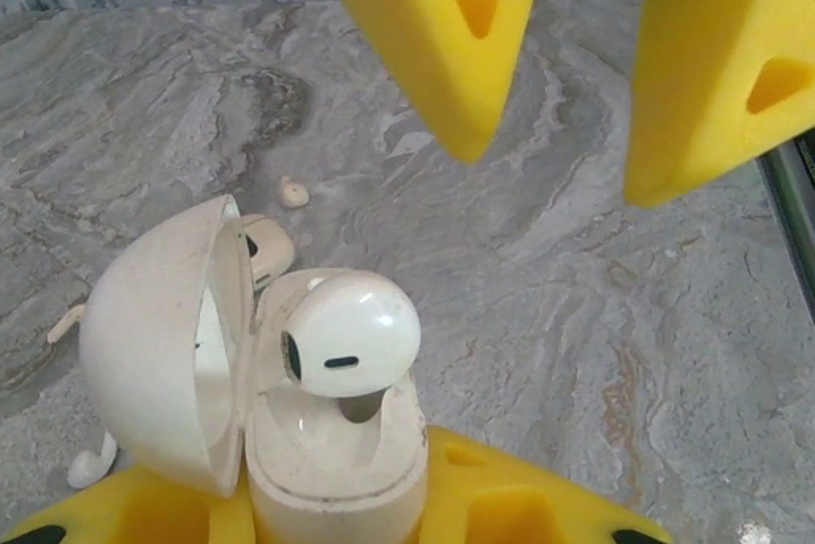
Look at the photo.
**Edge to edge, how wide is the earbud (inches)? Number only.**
0.6

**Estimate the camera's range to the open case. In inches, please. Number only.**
2.5

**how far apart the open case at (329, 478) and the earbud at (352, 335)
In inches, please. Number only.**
0.6

